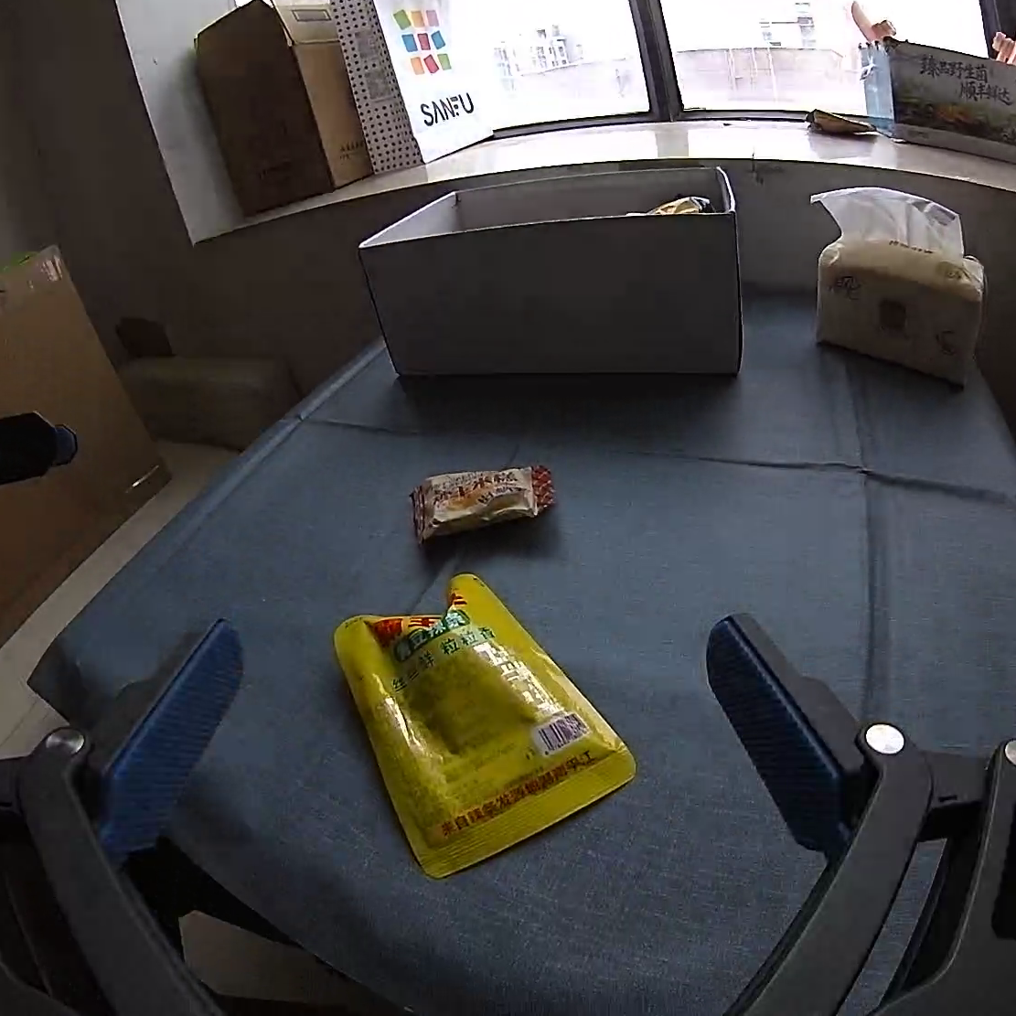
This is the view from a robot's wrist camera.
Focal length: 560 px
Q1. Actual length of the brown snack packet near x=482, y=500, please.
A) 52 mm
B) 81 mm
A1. B

